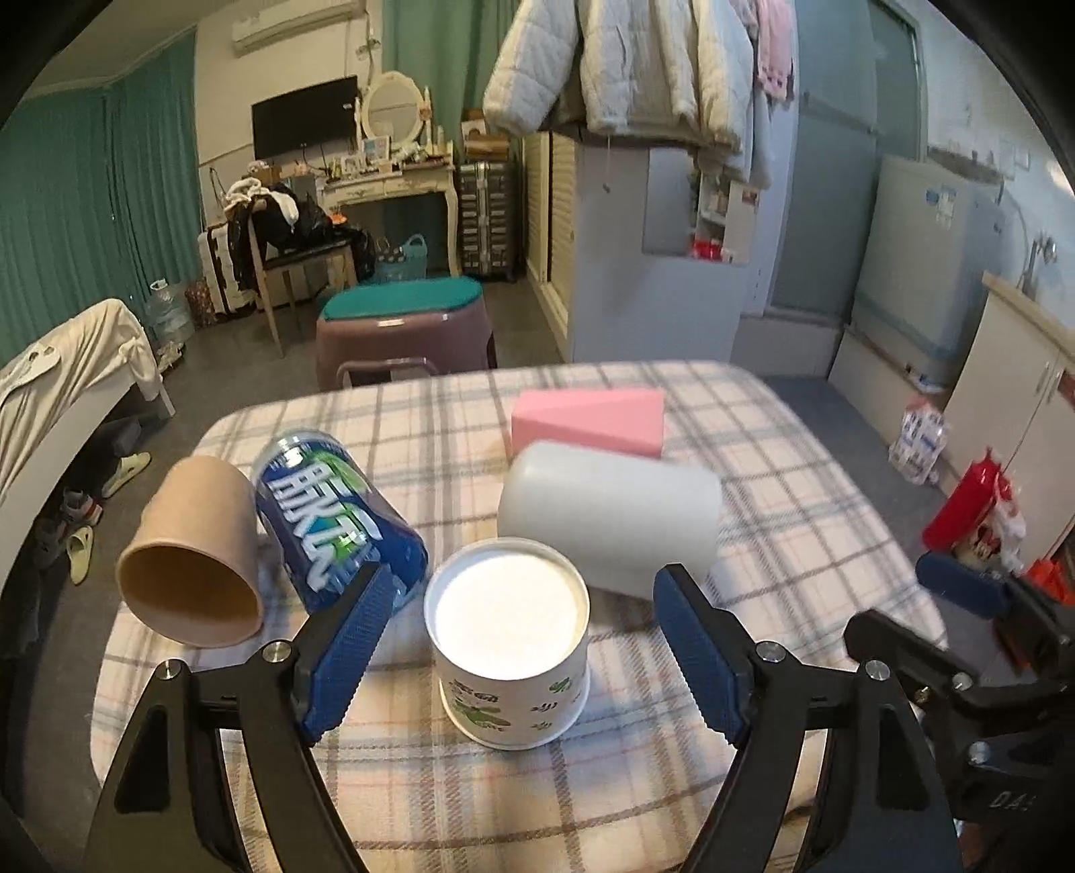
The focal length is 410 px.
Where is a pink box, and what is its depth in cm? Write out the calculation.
Location: (588, 420)
Edge pixels: (511, 420), (665, 423)
Size in the image = sqrt((665 - 511)**2 + (423 - 420)**2) = 154 px
Physical size ~ 9.6 cm
Depth = focal length * physical size / size in the image = 410 * 9.6 / 154 = 25.6 cm
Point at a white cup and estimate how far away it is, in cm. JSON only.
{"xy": [609, 518], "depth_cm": 18.0}
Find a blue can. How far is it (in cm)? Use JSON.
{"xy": [330, 521], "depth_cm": 17.1}
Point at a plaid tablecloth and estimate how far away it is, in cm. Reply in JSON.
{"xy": [793, 538], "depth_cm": 23.6}
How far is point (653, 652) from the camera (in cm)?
18.8
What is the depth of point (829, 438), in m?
1.15
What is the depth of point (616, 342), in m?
1.27
